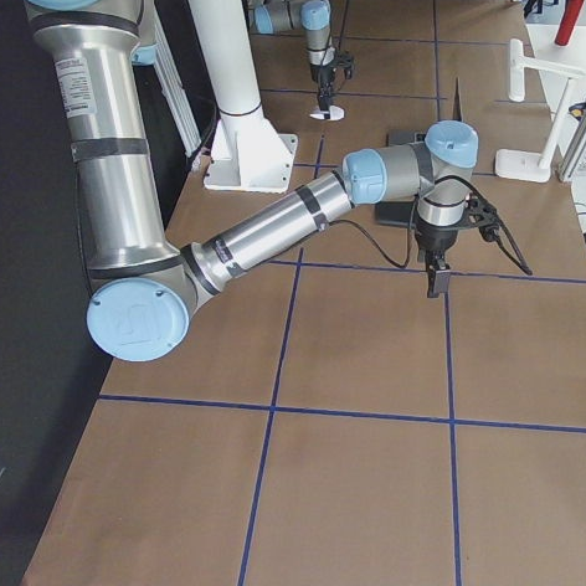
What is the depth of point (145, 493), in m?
0.924
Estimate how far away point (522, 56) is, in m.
1.231
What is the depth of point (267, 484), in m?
0.932
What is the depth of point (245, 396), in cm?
103.7
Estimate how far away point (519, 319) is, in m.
1.156
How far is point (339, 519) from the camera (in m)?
0.896
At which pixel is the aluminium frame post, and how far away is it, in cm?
(566, 171), 141.1 cm
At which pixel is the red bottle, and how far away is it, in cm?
(572, 9), 200.7 cm
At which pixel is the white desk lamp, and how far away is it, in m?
(525, 165), 1.448 m
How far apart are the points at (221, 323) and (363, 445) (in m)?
0.461
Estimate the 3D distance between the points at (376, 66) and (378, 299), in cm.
109.7
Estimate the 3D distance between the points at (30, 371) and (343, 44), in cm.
164.6
